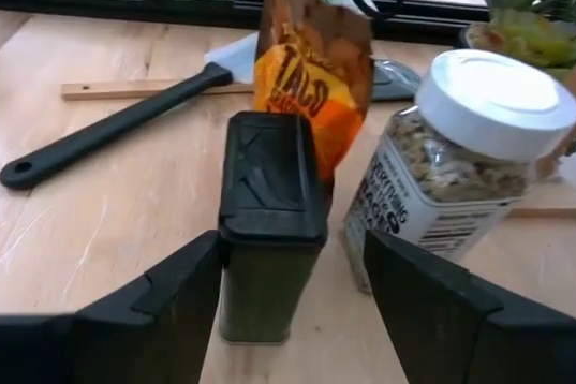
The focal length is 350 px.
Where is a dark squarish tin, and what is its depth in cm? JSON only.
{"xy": [274, 180], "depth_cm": 10.8}
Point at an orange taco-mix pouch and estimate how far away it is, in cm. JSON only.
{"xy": [312, 77], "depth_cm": 14.4}
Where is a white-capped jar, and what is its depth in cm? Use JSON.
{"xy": [457, 159], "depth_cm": 11.1}
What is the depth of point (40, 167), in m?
0.197
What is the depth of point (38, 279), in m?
0.162
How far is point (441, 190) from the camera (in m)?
0.116
